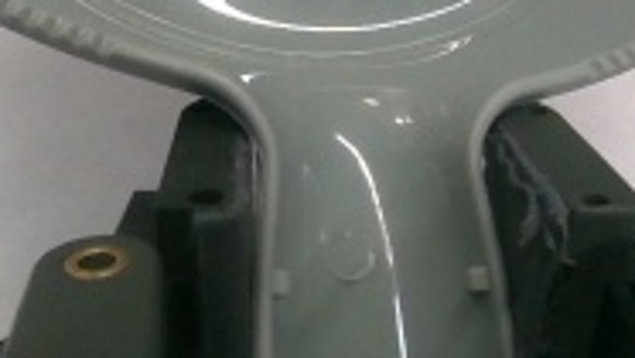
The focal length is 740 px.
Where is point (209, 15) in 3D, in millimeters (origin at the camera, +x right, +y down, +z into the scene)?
(-17, -26, 120)

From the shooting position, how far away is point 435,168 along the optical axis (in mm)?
100

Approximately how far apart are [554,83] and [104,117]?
0.129 meters

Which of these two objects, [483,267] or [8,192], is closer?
[483,267]

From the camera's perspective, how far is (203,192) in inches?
3.31

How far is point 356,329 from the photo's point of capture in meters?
0.091

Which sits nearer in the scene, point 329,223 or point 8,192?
point 329,223

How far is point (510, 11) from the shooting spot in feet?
0.420

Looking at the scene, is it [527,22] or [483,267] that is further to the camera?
[527,22]

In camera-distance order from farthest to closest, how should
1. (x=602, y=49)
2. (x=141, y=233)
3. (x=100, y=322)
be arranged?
(x=602, y=49) > (x=141, y=233) > (x=100, y=322)

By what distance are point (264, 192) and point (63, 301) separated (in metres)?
0.031

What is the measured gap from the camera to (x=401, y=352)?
0.090 metres

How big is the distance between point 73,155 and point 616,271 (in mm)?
148

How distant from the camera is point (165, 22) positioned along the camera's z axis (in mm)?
118

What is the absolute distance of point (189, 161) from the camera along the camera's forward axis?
0.090 meters

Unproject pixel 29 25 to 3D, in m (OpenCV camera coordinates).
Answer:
(-0.035, -0.019, 0.091)

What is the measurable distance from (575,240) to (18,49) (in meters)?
0.172

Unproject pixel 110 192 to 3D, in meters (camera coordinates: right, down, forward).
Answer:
(-0.053, 0.004, 0.189)

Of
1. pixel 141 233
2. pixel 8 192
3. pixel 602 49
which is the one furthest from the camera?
pixel 8 192

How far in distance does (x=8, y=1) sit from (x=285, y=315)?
0.051m

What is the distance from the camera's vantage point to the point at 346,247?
96 millimetres

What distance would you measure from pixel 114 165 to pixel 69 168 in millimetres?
11

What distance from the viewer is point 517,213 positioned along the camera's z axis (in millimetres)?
91
